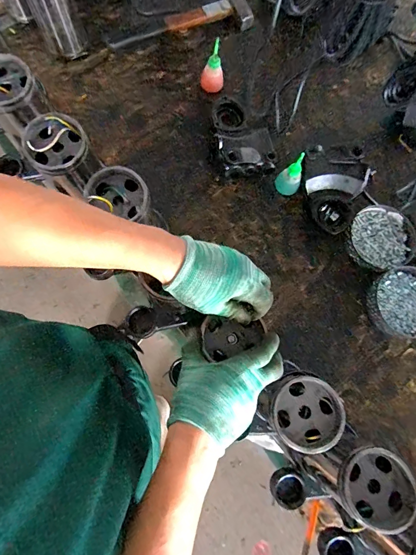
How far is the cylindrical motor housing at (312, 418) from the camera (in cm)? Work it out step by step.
Edges: (308, 374), (308, 455)
Actual span ~ 10.4 cm
Span in the image = 455 - 374 = 81 px
Focal length ~ 340 px
Depth = focal length * actual span / span in the image = 340 * 10.4 / 81 = 43.7 cm
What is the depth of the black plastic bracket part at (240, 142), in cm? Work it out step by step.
Edges: (231, 98), (231, 178)
Actual span ~ 16.2 cm
Span in the image = 178 - 98 = 80 px
Depth = focal length * actual span / span in the image = 340 * 16.2 / 80 = 68.8 cm
